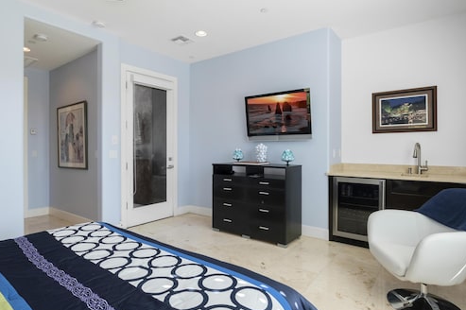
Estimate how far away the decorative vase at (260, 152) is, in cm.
404.3
